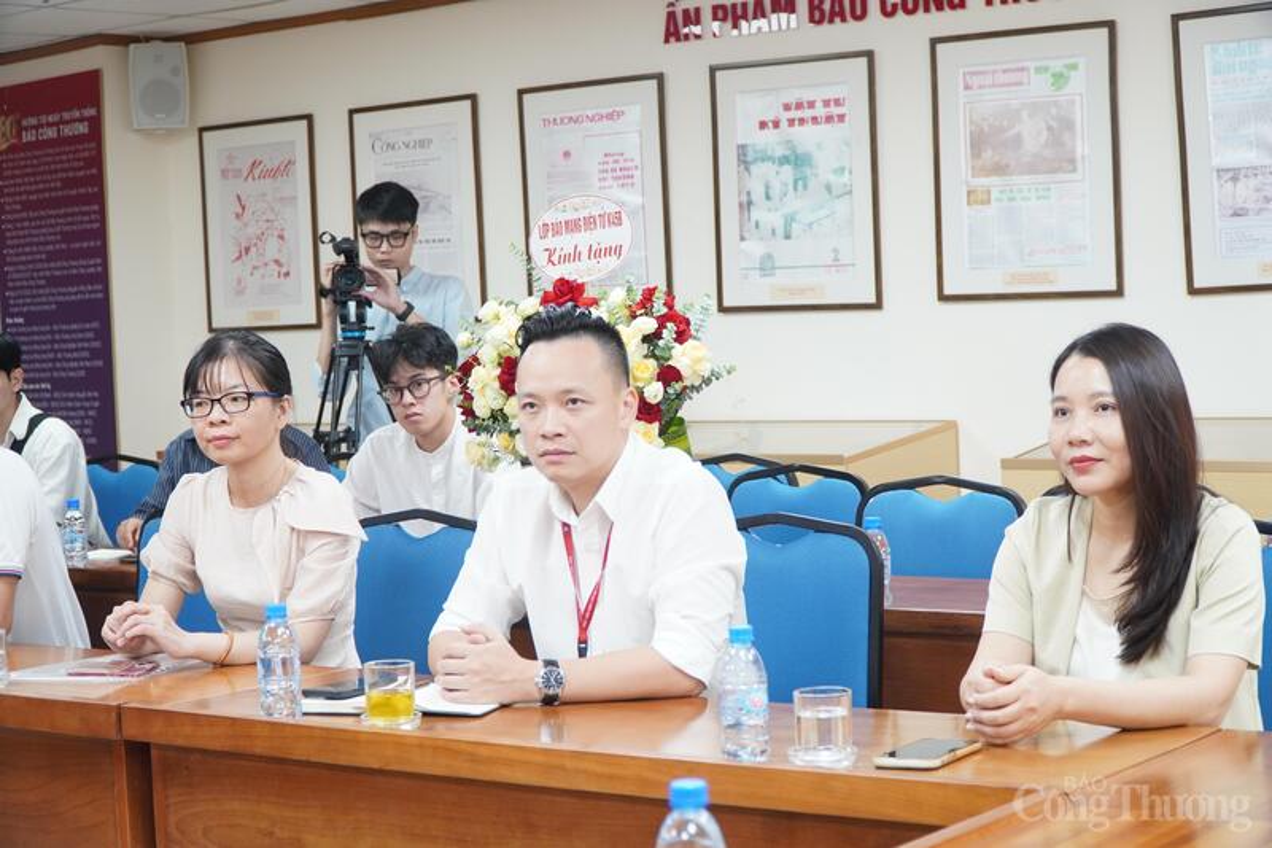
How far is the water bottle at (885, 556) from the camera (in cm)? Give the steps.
Edge pixels: (867, 516), (891, 602)
True size ≈ 15.9 cm
Size in pixels = √((891 − 867)² + (602 − 516)²) = 89 px
Focal length ≈ 2110 px
Depth = focal length × true size / size in pixels = 2110 × 15.9 / 89 = 377.0 cm
